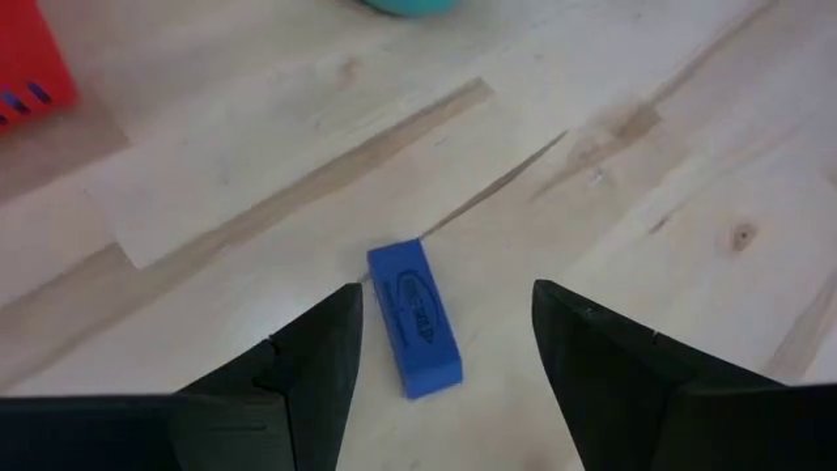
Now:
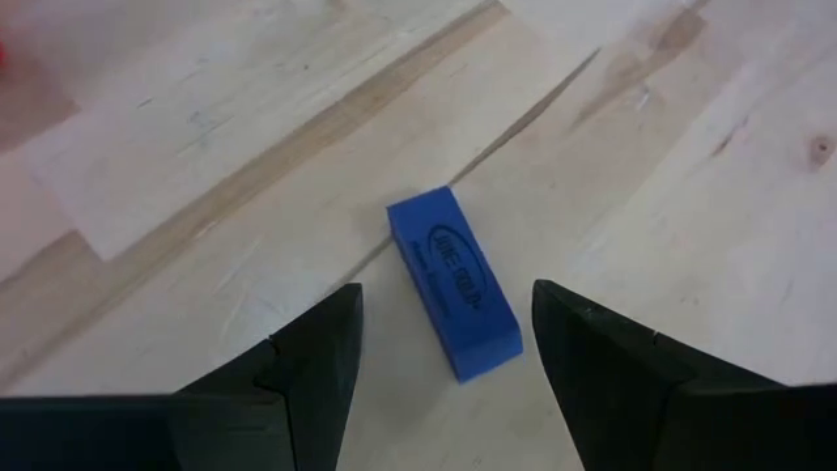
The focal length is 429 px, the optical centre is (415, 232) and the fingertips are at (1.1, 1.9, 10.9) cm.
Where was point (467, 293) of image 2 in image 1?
[423, 329]
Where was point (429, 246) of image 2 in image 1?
[398, 287]
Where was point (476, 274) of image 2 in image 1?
[432, 313]
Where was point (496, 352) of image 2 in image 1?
[441, 379]
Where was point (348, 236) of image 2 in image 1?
[332, 271]
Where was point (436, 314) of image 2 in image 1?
[396, 344]
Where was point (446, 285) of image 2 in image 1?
[407, 320]
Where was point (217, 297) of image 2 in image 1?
[222, 310]
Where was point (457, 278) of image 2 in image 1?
[416, 315]
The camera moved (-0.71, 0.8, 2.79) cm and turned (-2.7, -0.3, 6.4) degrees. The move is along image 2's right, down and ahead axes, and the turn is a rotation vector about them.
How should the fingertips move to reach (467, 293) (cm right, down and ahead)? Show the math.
In image 1: (423, 329)
Lens distortion: small
Without the rotation = (423, 329) rotated by (2.7, 0.3, -6.4) degrees = (435, 306)
Shift in x = 435 - 467 = -32 px
Pixels from centre = 435 - 415 = 20 px
Depth = (focal length * move right - pixels from centre * move ahead) / shift = (429 * (-0.71) - 20 * 2.79) / (-32) = (-304.59 - 55.8) / (-32) = -360.39 / (-32) = 11.3 cm
Right of the camera = (x - centre x) * depth / focal length = (467 - 415) * 11.3 / 429 = 1.4 cm
Down from the camera = (y - centre y) * depth / focal length = (293 - 232) * 11.3 / 429 = 1.6 cm
Offset = (right, down, depth) - fingertips = (1.4, 1.6, 11.3) - (1.1, 1.9, 10.9) = (0.3, -0.3, 0.4) cm
Between the fingers? yes
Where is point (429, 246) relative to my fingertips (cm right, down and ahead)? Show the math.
In image 1: (398, 287)
Lens distortion: small
Without the rotation = (398, 287) rotated by (2.7, 0.3, -6.4) degrees = (405, 268)
Shift in x = 405 - 429 = -24 px
Pixels from centre = 405 - 415 = -10 px
Depth = (focal length * move right - pixels from centre * move ahead) / shift = (429 * (-0.71) - (-10) * 2.79) / (-24) = (-304.59 - (-27.9)) / (-24) = -276.69 / (-24) = 11.5 cm
Right of the camera = (x - centre x) * depth / focal length = (429 - 415) * 11.5 / 429 = 0.4 cm
Down from the camera = (y - centre y) * depth / focal length = (246 - 232) * 11.5 / 429 = 0.4 cm
Offset = (right, down, depth) - fingertips = (0.4, 0.4, 11.5) - (1.1, 1.9, 10.9) = (-0.7, -1.5, 0.6) cm
Between the fingers? maybe
